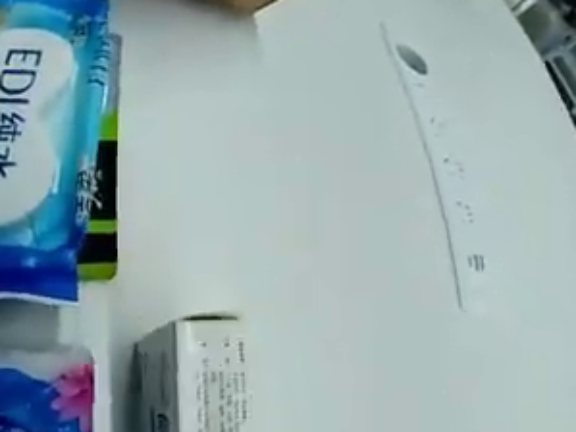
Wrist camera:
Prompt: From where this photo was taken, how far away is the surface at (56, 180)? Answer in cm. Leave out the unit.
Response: 14.6

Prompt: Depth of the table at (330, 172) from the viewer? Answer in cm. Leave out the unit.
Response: 26.9

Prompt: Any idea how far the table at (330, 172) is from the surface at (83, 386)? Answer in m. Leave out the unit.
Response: 0.199

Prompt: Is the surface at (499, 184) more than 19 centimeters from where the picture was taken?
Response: yes

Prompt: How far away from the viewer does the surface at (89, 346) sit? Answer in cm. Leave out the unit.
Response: 15.8

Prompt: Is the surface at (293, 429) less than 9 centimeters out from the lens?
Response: no

